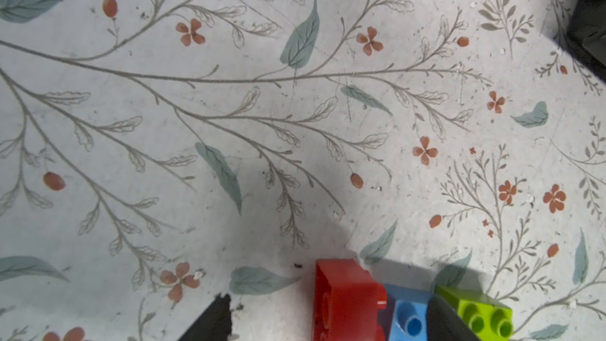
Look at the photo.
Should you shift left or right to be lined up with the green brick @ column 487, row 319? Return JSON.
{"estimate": "right"}

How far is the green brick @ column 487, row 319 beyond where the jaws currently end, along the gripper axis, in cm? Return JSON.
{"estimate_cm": 2.3}

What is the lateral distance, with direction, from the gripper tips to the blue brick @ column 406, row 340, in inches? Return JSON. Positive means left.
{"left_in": -1.4}

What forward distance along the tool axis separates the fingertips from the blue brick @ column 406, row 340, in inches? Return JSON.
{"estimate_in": 0.5}

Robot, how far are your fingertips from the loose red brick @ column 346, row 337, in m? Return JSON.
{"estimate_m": 0.018}

